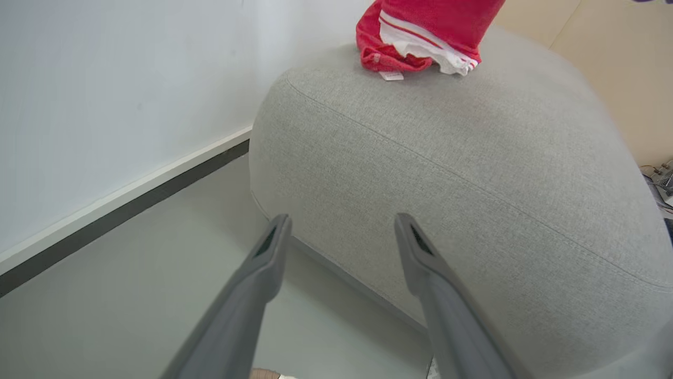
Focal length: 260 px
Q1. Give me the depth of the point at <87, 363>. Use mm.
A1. ~329 mm

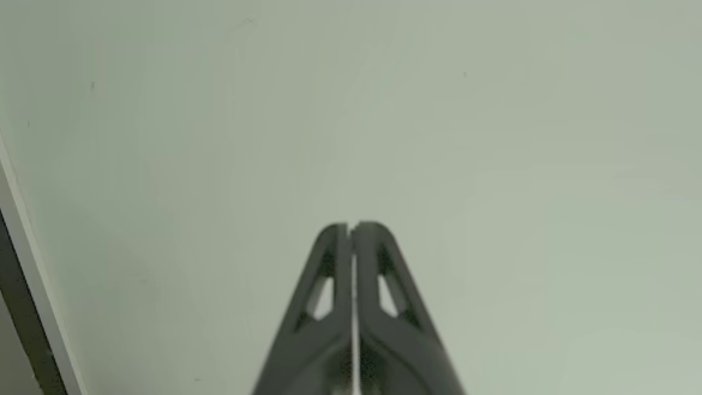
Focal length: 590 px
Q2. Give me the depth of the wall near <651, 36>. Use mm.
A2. ~615 mm

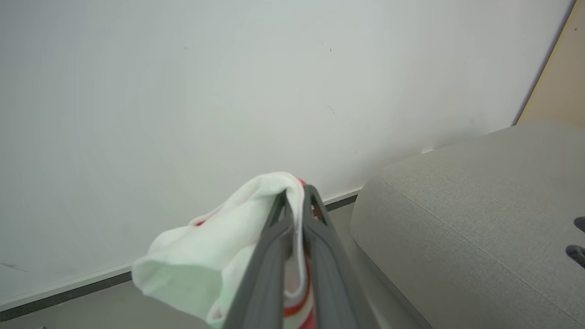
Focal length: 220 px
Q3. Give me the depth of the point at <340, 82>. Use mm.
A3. ~664 mm

